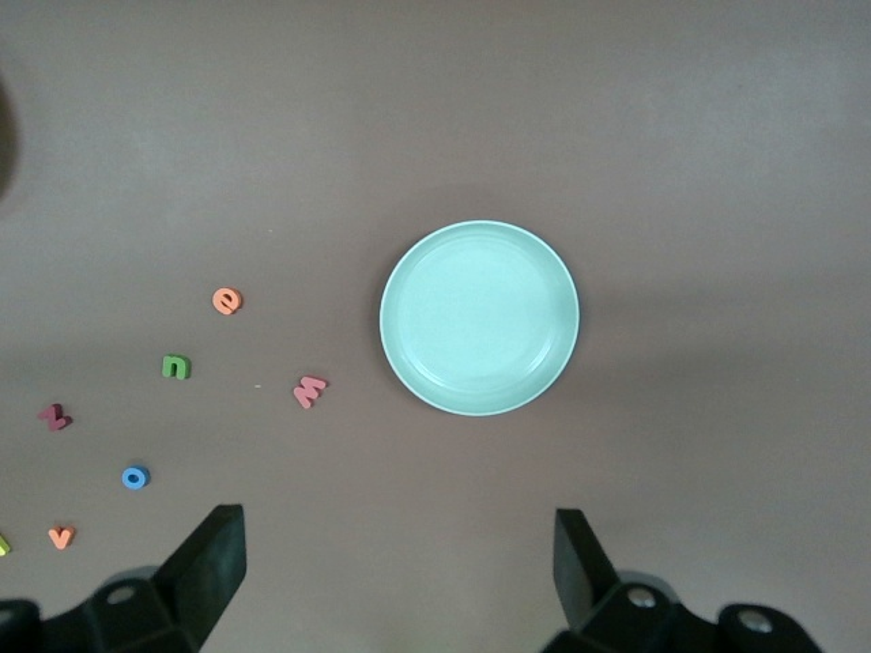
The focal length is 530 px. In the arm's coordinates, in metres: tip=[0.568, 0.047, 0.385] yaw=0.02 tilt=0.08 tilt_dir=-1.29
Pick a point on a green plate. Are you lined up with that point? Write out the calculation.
Green plate: at (479, 317)
Going straight down, the gripper lands at: (416, 316)
Gap right in the image ~ 0.065 m
Gap up in the image ~ -0.003 m
Image right, in the arm's axes = (cos(yaw), sin(yaw)) = (cos(0.02), sin(0.02)) = (1.000, 0.020)
Image up, in the arm's axes = (-sin(yaw), cos(yaw)) = (-0.020, 1.000)
Move = gap right * image right + gap up * image up = 0.065 * (1.000, 0.020) + (-0.003) * (-0.020, 1.000) = (0.065, -0.002) m
Target = tip + move = (0.568, 0.047) + (0.065, -0.002) = (0.633, 0.045) m
Length of the move = sqrt(0.065**2 + (-0.002)**2) = 0.065 m
Lined up (within 0.02 m)? 0.065 >= 0.02, so no
